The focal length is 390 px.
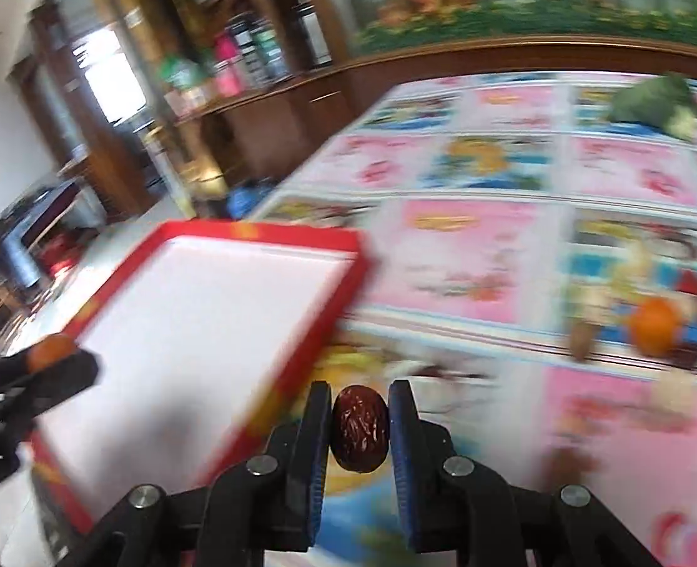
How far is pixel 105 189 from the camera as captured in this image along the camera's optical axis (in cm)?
321.2

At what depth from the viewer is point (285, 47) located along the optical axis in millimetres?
1369

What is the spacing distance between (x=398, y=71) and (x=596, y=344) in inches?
52.36

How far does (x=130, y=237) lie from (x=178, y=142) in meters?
1.411

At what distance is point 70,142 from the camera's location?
3.273 m

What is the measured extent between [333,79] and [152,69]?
44.41 inches

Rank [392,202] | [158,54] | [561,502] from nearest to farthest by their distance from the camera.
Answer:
[561,502] → [392,202] → [158,54]

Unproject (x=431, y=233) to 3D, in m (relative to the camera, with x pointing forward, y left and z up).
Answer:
(0.292, -0.064, 0.039)

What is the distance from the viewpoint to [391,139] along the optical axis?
1.522ft

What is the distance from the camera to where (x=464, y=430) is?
0.549 ft

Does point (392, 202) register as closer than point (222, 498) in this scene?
No

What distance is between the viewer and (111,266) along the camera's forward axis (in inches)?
103.76

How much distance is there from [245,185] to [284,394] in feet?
5.723

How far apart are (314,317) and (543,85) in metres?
0.474

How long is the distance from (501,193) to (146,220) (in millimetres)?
3484

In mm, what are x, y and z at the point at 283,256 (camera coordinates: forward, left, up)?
(318, 54, 23)

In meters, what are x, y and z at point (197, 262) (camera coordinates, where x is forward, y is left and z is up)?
(0.354, 0.147, 0.021)

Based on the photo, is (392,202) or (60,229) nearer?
(392,202)

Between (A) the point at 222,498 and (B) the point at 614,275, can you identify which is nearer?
(A) the point at 222,498

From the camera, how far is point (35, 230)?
8.235 ft

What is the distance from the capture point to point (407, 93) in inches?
22.97

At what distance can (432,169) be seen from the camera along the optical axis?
14.61 inches

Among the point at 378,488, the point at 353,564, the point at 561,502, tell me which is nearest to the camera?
the point at 561,502
